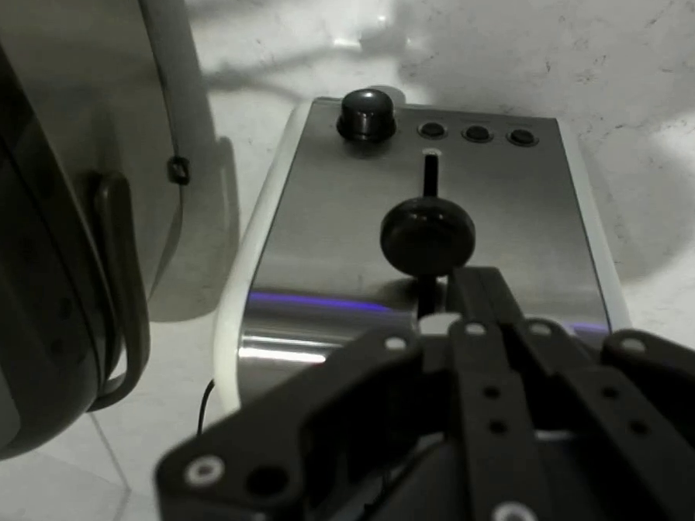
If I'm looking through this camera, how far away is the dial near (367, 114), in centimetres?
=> 27.0
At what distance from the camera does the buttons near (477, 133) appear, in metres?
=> 0.283
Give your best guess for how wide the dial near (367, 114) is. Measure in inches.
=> 1.0
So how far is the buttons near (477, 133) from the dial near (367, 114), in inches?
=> 2.2
